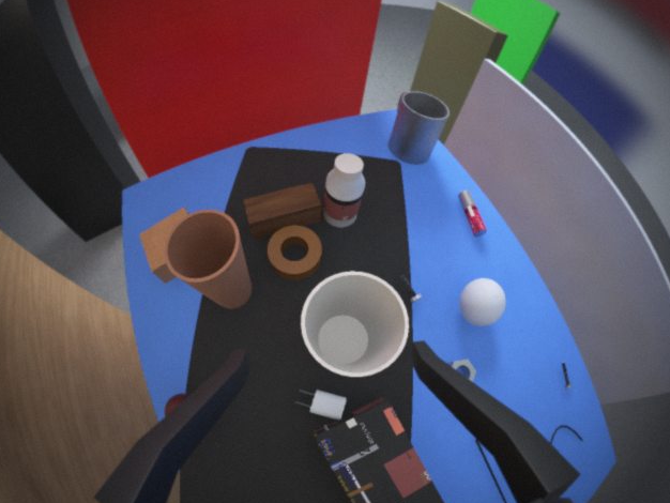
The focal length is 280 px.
**Question:** Distance of the plug located at [326, 405] from the lens (inches)?
**Answer:** Around 9.7 in

**Question:** Work out how far the spot at pixel [484, 165] is from the camera's viewpoint. (in inches)
**Answer:** Around 23.6 in

**Question:** Report the depth value at the bolt located at [410, 290]. (in inches)
**Answer:** Around 12.4 in

**Question:** quick q: the block located at [283, 210] farther from cam than the box located at [377, 459]? (Y/N)
**Answer:** Y

**Question:** depth from camera for the bottle located at [344, 191]
(in inches)
**Answer:** Around 11.6 in

**Question:** What's the depth to the cup located at [354, 323] (inches)?
**Answer:** Around 11.7 in

**Question:** Q: distance between the plug located at [326, 405] and the cup located at [354, 323] (inches)?
**Answer:** Around 3.7 in

**Question:** How far is the spot at pixel [265, 198] from me, looking through this camera (inches)?
**Answer:** Around 12.6 in

